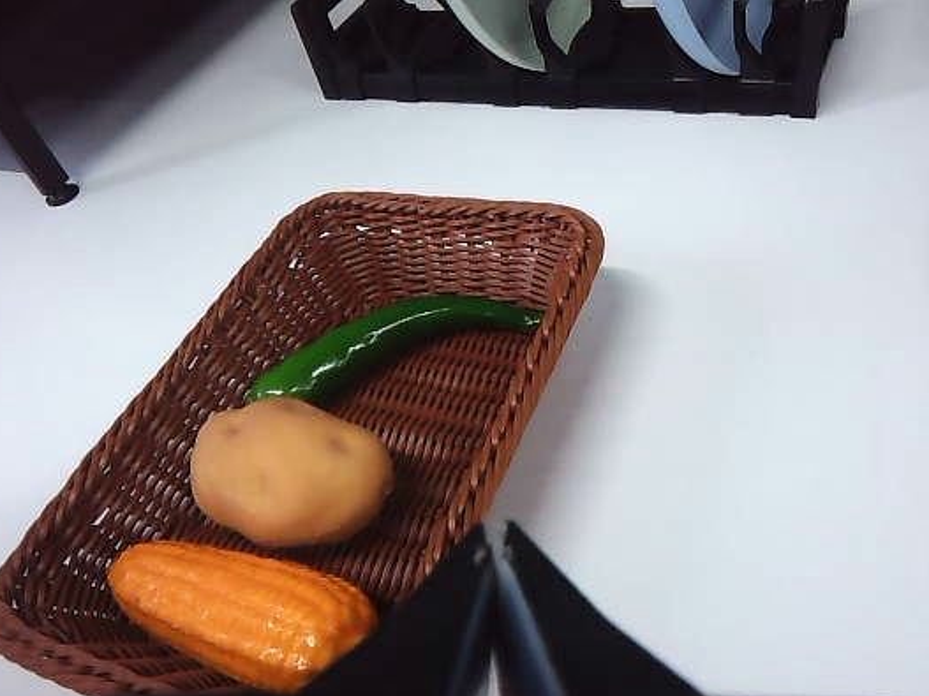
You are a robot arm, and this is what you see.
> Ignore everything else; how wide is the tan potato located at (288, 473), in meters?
0.061 meters
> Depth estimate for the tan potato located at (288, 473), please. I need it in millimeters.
324 millimeters
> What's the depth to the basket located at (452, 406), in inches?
16.1 inches
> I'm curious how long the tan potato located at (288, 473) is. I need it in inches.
3.3 inches
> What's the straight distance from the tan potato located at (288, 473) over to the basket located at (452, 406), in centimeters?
10.9 centimeters
